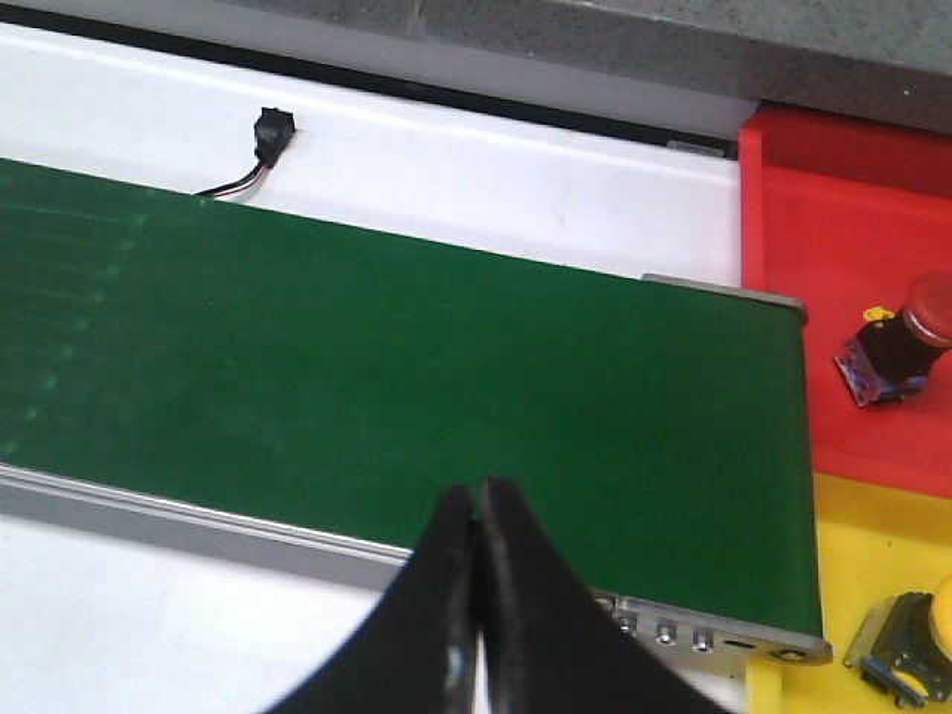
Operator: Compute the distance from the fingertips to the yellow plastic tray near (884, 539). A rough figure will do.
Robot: 13 in
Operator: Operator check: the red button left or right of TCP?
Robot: right
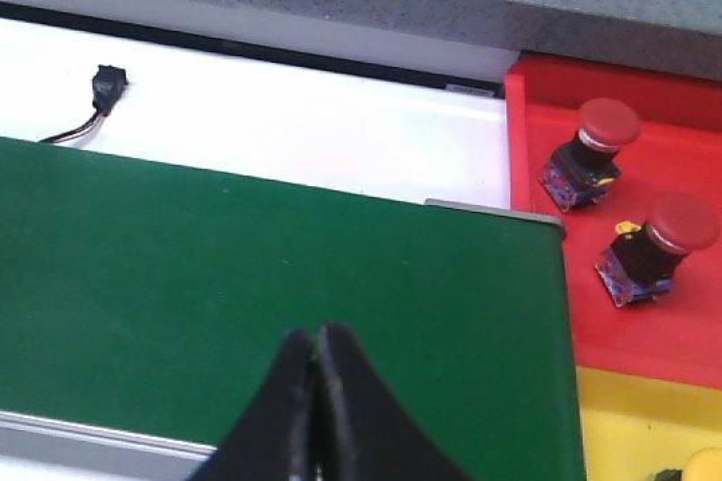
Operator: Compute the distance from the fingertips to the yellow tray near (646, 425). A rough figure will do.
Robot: 13 in
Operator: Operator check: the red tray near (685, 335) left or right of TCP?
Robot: right
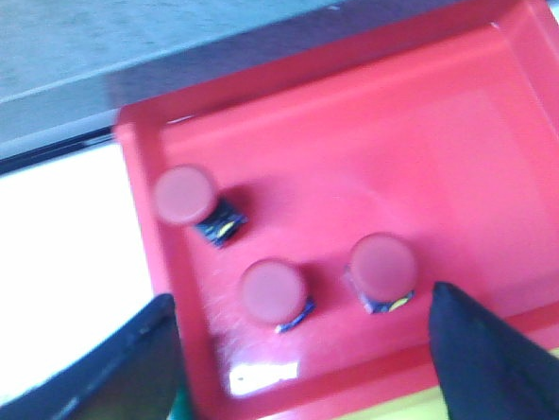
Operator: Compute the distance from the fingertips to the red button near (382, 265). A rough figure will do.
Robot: 6 in
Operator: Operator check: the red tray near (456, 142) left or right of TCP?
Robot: right
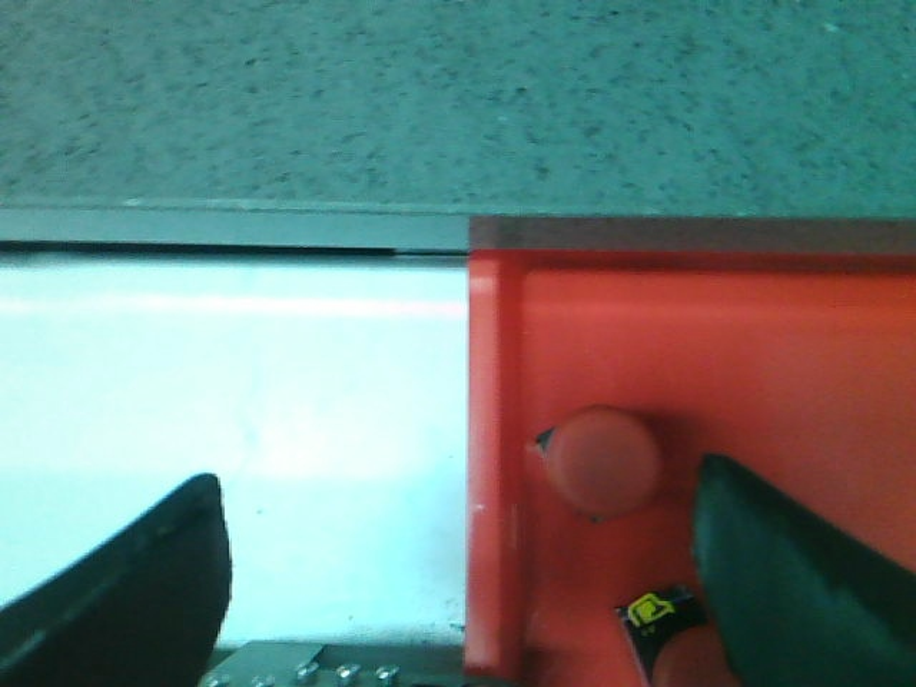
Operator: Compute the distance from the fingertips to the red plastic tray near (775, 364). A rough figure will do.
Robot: 9 in
